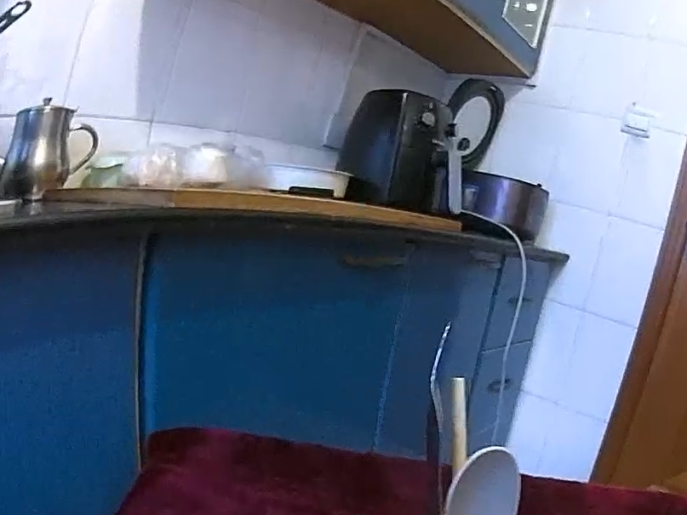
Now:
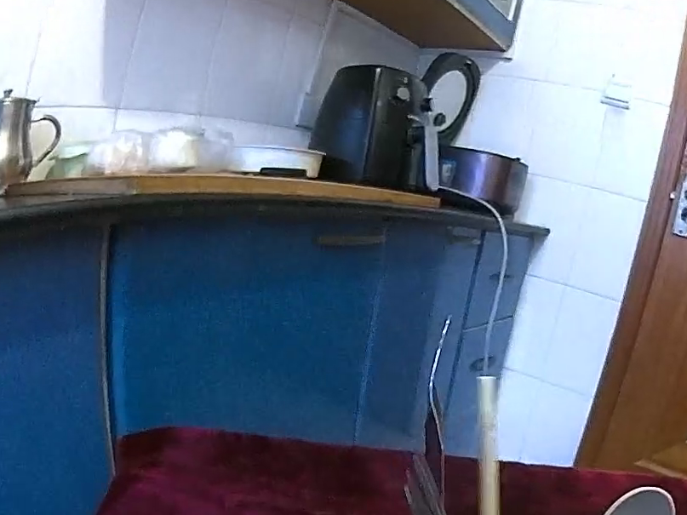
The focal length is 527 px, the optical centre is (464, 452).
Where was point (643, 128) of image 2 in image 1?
[661, 156]
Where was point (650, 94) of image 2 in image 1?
[669, 123]
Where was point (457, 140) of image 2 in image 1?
[480, 165]
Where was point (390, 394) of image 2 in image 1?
[408, 411]
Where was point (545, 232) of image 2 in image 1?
[564, 258]
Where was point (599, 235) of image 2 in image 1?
[617, 262]
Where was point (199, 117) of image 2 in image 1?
[230, 133]
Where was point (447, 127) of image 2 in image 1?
[471, 152]
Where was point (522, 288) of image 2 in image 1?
[541, 313]
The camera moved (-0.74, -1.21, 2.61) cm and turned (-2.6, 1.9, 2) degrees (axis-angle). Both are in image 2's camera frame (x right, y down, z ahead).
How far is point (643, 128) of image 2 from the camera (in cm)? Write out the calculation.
Same point in image 1: (661, 156)
Lens distortion: too large to triangulate
Estimated depth ≈ 118.1 cm
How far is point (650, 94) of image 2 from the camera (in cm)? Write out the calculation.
Same point in image 1: (669, 123)
Lens distortion: too large to triangulate
Estimated depth ≈ 113.1 cm
